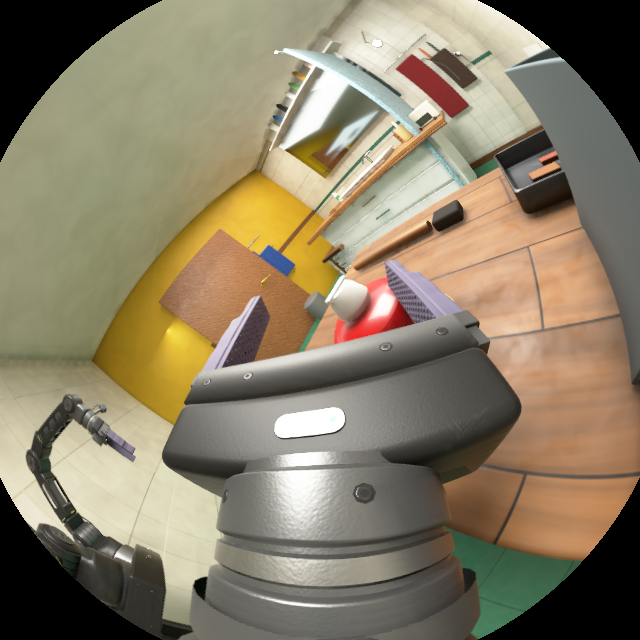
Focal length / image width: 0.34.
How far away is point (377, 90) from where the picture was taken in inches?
42.45

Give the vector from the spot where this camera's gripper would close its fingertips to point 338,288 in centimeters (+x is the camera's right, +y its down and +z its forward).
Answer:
(1.3, -0.3, 0.9)

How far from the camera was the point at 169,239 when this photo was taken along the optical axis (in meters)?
2.515

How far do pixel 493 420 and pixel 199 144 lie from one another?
2842 mm

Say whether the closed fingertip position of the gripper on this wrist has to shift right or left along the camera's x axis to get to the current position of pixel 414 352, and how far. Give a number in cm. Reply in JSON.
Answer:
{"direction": "right", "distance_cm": 2.5}

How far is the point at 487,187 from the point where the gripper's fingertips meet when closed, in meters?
0.336

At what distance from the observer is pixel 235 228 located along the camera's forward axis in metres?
3.118

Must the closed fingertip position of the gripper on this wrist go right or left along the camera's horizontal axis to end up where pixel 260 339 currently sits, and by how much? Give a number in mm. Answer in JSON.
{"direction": "left", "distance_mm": 50}

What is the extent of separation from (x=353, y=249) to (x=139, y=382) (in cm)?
348.7

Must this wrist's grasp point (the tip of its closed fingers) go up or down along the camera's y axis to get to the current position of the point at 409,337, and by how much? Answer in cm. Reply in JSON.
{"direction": "down", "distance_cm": 3.2}

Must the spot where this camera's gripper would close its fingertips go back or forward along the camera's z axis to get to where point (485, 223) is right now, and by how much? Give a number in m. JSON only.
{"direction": "forward", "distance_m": 0.022}

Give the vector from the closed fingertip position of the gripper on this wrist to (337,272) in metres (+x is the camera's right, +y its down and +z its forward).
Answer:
(0.319, -0.852, 3.714)

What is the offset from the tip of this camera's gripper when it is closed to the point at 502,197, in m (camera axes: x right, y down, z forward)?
(0.255, -0.148, 0.007)

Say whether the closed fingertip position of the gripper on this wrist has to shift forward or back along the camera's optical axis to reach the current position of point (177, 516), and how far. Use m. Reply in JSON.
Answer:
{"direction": "forward", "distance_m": 0.612}

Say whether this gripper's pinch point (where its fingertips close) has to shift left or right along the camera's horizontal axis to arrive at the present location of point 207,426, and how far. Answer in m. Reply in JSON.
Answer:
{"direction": "left", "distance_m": 0.040}

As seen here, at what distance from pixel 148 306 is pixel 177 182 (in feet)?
5.600

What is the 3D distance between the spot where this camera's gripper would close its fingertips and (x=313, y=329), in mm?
3037

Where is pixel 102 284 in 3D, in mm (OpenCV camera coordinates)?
(-2441, -398, 1503)

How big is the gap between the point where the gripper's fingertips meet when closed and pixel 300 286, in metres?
3.378

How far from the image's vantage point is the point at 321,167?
9.372ft
